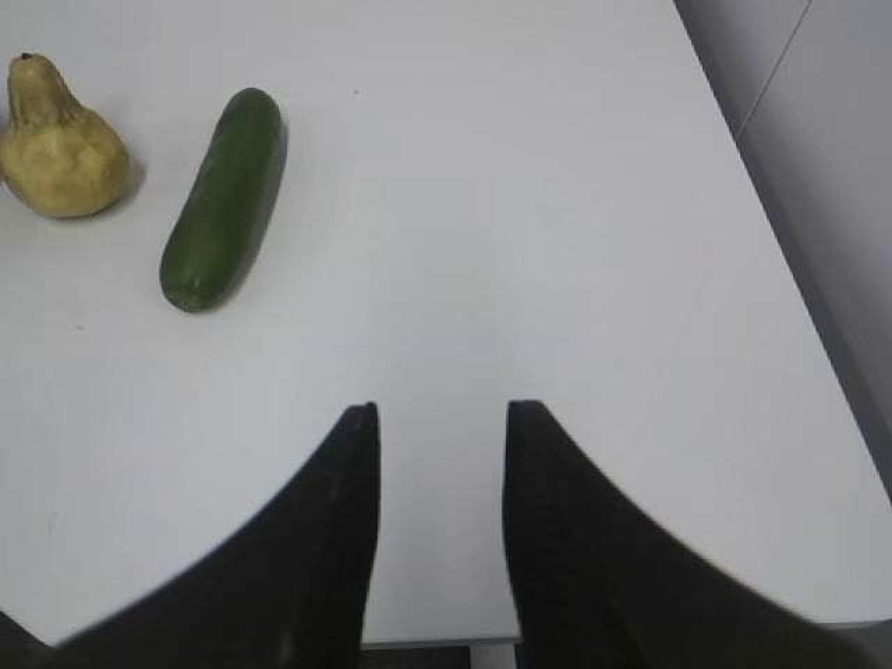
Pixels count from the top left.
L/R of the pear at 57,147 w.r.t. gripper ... Left
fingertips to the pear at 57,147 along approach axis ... 29 cm
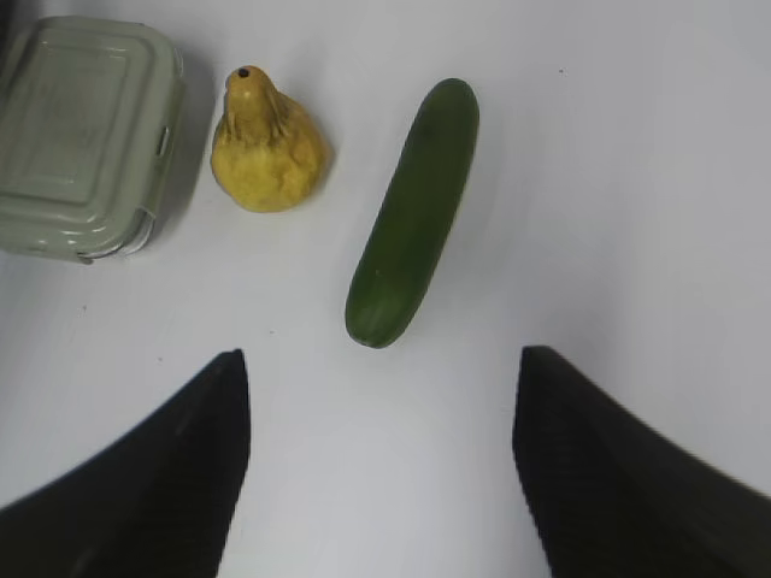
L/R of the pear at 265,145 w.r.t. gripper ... Left
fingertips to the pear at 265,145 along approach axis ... 23 cm
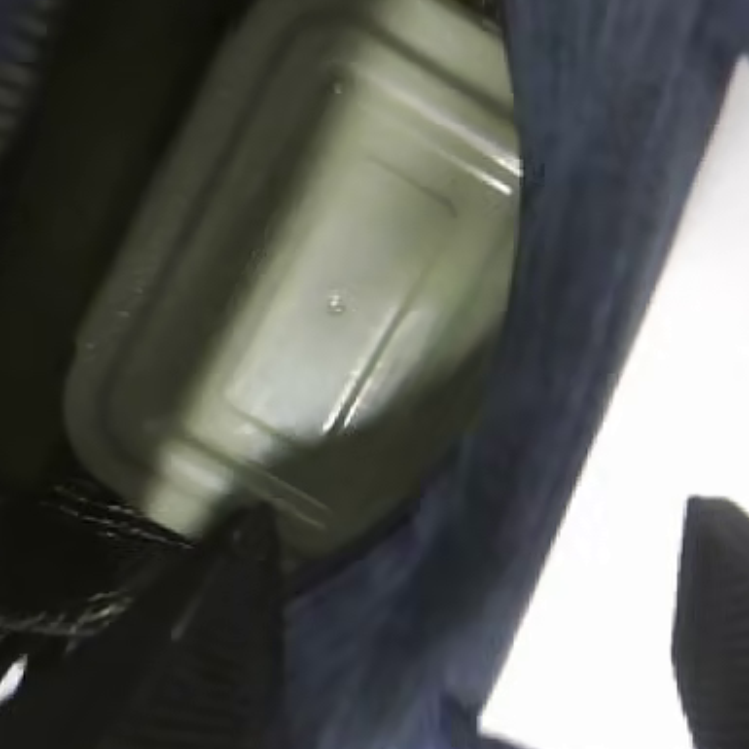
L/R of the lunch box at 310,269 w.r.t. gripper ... Left
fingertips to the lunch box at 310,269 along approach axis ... 12 cm
